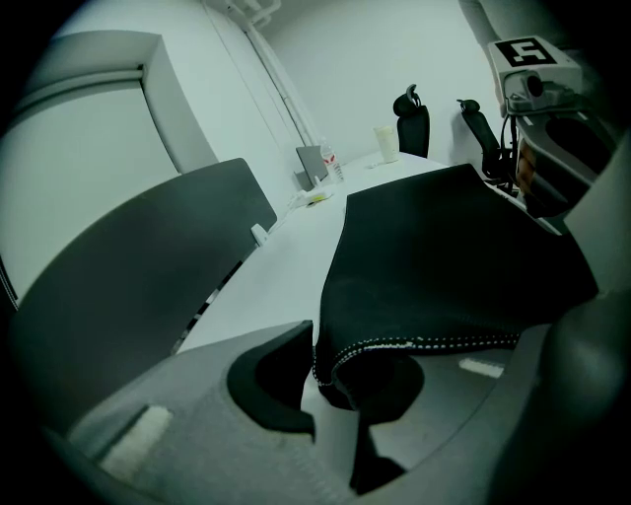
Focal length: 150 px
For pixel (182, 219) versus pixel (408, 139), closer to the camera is pixel (182, 219).
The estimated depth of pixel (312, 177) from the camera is 0.840 metres.
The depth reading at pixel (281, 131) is 0.851 metres.
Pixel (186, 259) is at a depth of 0.229 metres.
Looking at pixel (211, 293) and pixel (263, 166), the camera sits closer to pixel (211, 293).
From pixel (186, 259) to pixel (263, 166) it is 0.565 metres.
